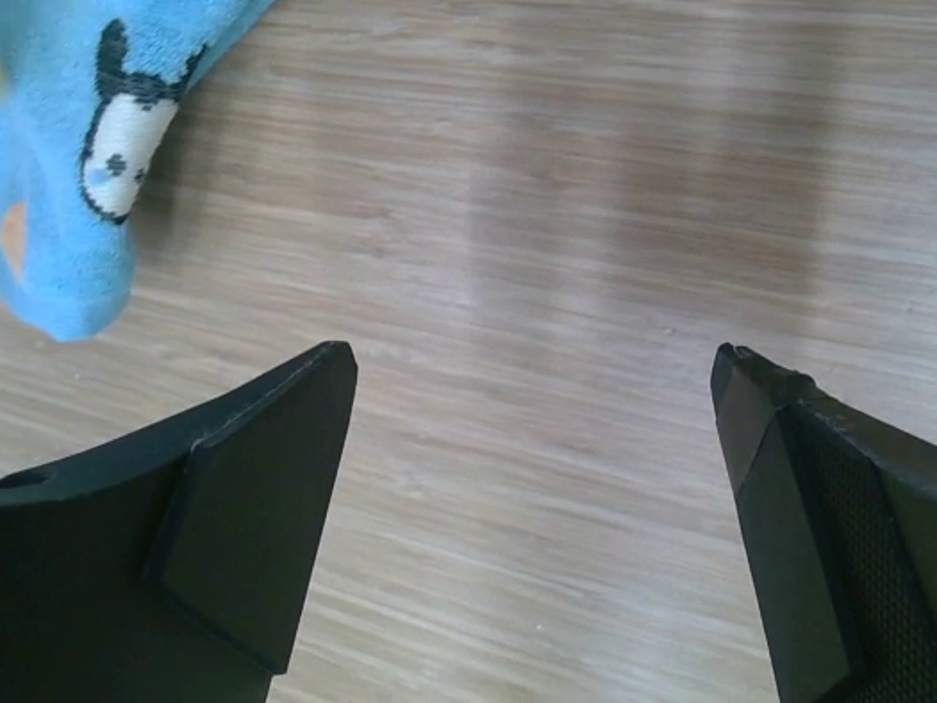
What is the distance that the fingertips are from the blue towel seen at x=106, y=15? Roughly is fine. Reply in plain English. 153 mm, roughly.
